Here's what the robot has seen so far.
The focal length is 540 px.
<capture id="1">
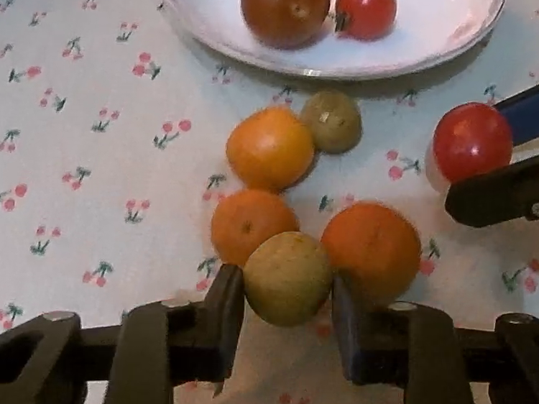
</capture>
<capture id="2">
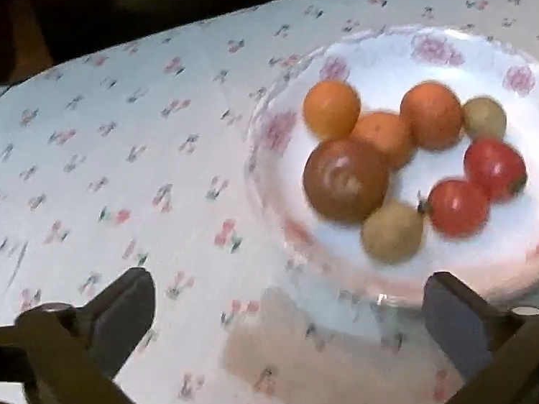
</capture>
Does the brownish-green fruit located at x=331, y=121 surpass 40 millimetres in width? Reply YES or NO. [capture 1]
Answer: NO.
